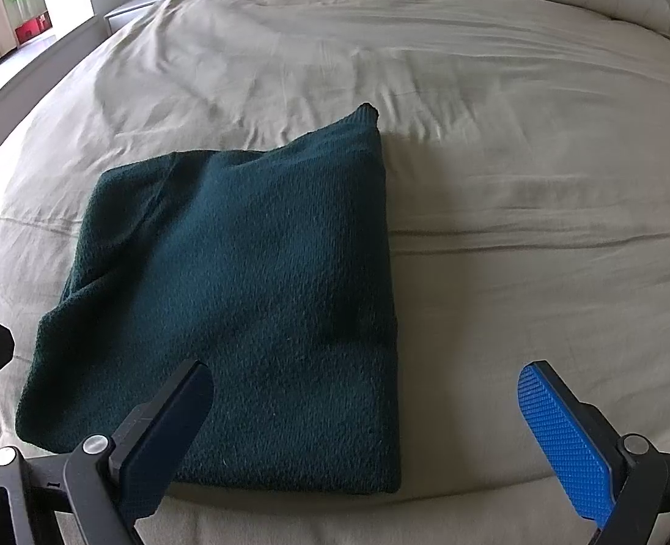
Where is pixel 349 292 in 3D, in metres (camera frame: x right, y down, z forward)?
(0.011, 0.014, 0.269)

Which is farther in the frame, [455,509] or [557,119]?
[557,119]

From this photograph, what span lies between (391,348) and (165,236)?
22.6cm

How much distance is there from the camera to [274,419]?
23.2 cm

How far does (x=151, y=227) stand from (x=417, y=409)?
28.5 cm

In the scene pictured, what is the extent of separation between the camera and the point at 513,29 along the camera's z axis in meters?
0.686

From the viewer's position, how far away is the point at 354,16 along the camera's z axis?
732 millimetres

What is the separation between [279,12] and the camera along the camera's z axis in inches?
30.78

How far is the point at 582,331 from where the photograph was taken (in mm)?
278

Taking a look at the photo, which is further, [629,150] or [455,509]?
[629,150]

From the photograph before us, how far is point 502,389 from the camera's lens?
0.259 metres

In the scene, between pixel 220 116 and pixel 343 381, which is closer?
pixel 343 381

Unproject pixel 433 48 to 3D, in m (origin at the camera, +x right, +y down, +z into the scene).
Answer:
(0.177, -0.420, 0.603)

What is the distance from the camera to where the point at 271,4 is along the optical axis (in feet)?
2.742

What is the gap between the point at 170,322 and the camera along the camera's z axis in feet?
0.898

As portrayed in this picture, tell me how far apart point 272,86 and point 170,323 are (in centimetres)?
41.5

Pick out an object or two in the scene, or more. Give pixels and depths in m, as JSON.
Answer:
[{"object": "folded sweater", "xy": [241, 303], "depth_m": 0.270}, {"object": "sheet", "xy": [559, 230], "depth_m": 0.342}]

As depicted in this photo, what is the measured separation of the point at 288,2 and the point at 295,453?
3.448 ft
